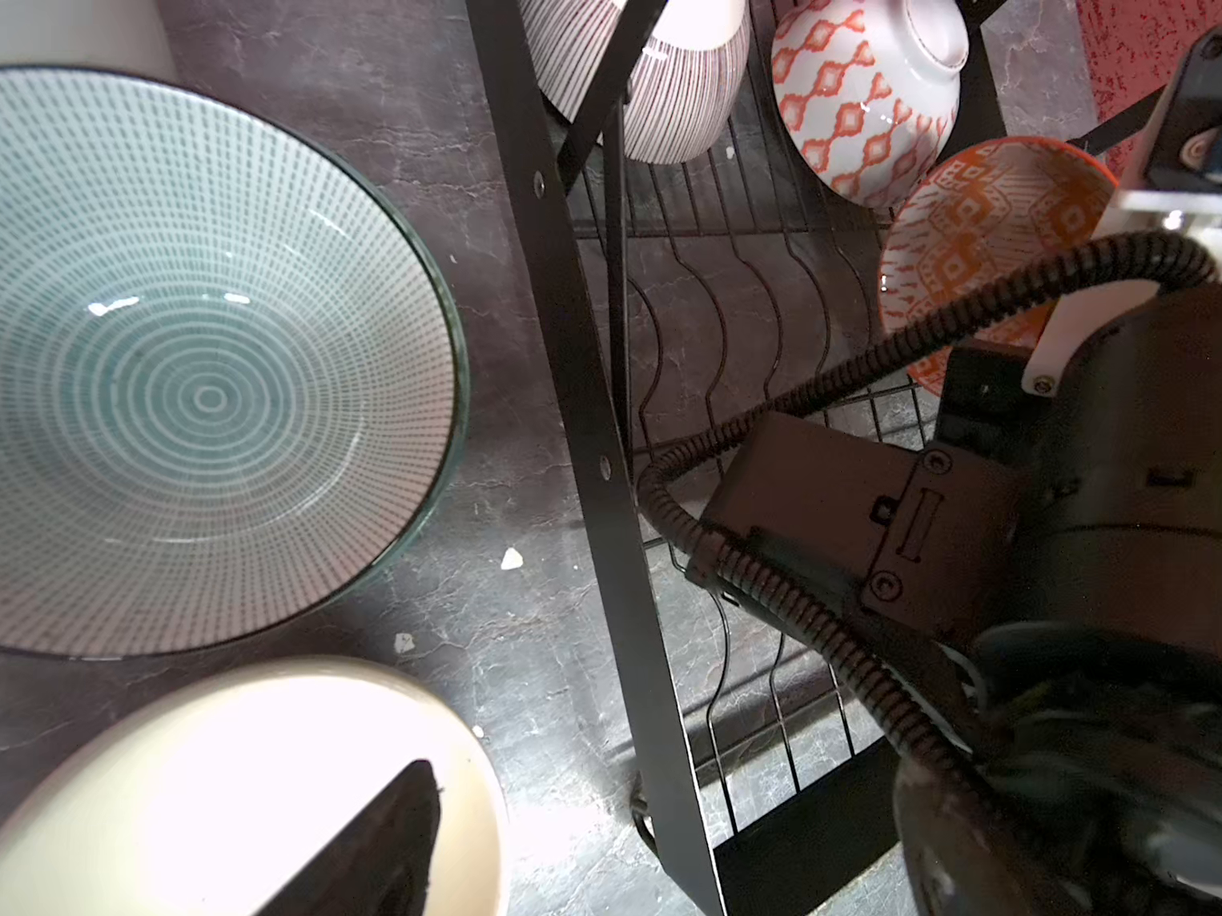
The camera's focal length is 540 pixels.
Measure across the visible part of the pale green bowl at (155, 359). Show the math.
Real span ≈ 11.2 cm
Opposite edges: (186, 90), (186, 650)
Span in the image = 650 - 90 = 560 px
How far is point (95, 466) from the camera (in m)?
0.133
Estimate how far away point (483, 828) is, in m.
0.160
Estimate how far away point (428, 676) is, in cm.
20.7
